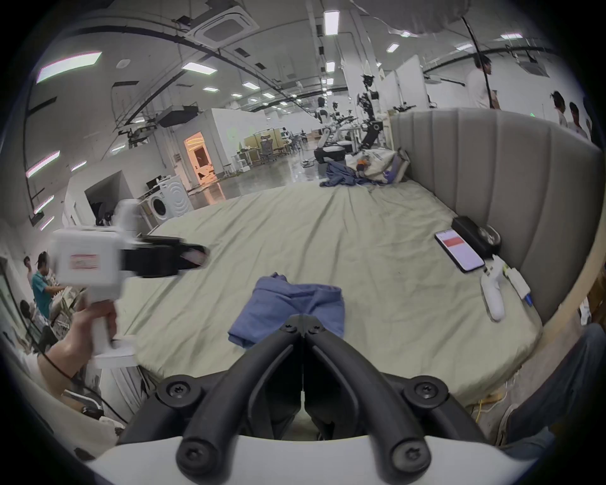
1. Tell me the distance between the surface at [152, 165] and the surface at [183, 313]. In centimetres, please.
I'd say 830.8 cm.
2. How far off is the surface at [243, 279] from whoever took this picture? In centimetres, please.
I'd estimate 45.9 cm.
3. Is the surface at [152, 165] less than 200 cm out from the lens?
no
